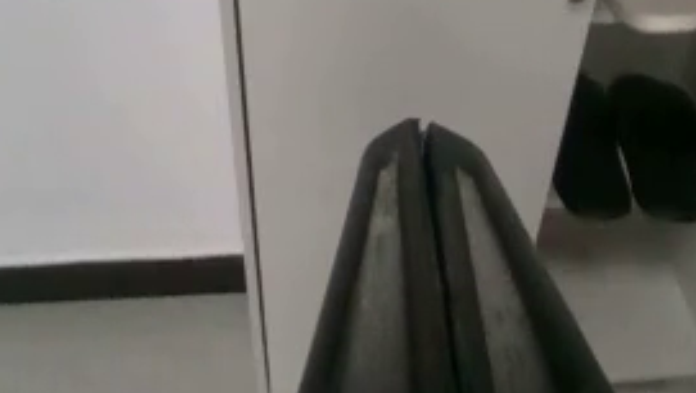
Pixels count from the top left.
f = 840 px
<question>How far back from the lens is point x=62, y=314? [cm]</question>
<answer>About 103.5 centimeters</answer>
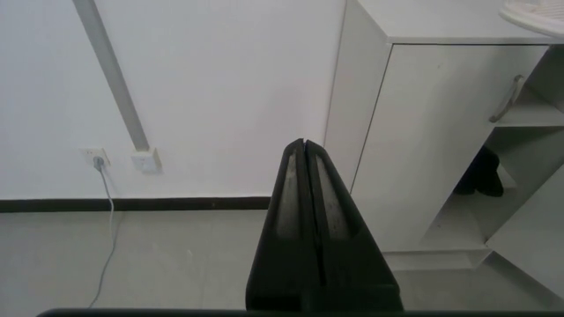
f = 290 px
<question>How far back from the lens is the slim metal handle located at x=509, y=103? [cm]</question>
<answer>About 44.6 centimeters</answer>
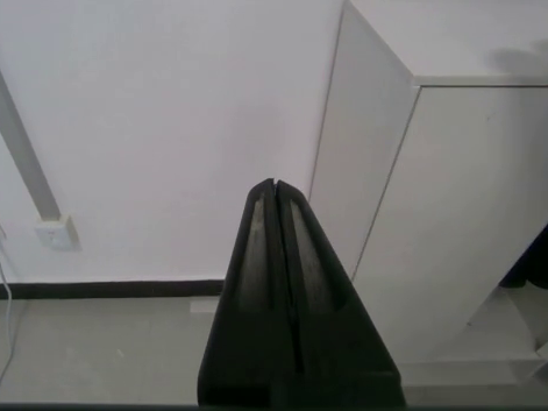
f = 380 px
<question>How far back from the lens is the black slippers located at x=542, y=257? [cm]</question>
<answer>About 70.1 centimeters</answer>
